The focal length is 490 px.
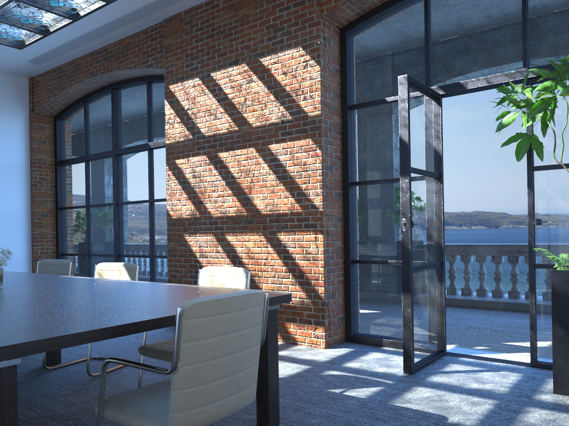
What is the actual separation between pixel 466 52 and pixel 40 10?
16.8ft

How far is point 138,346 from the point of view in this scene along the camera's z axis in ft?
17.2

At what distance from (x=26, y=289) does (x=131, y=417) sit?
1.85 meters

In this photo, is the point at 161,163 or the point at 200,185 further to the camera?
the point at 161,163

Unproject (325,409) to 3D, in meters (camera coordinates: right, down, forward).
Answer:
(0.27, 1.18, 3.28)

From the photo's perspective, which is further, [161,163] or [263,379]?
[161,163]

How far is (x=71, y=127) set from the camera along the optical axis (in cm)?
875

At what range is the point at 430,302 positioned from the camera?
4452mm

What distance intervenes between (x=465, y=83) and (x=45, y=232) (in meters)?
7.44

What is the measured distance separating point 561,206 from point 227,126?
11.6ft

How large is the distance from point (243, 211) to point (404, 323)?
2.36 metres

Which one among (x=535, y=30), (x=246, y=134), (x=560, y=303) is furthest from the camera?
(x=246, y=134)

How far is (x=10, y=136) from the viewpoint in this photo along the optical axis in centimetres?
843

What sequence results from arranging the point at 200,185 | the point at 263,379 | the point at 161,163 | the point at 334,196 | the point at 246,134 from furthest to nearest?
the point at 161,163 → the point at 200,185 → the point at 246,134 → the point at 334,196 → the point at 263,379

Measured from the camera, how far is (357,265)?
17.3ft

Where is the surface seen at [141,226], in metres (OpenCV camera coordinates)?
(-2.18, -0.09, 7.54)

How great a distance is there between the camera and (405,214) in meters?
4.04

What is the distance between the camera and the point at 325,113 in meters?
5.02

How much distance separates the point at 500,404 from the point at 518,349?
1.73 m

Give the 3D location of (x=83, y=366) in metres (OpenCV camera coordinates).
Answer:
(-1.82, 1.22, 4.47)

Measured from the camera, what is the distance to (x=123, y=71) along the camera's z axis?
281 inches

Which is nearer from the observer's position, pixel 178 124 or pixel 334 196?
pixel 334 196

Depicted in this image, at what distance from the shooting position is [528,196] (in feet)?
13.8
